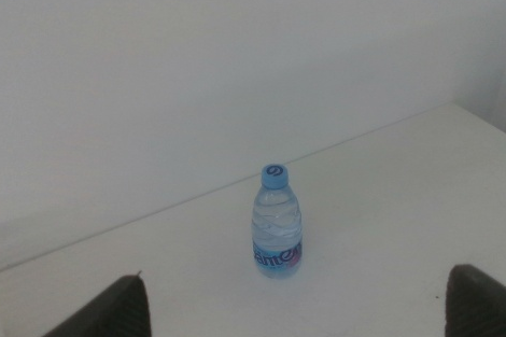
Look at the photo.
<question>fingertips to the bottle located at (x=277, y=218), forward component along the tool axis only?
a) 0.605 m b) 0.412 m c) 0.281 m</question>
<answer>b)</answer>
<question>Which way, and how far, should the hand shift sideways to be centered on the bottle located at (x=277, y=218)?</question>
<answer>0.010 m left.</answer>
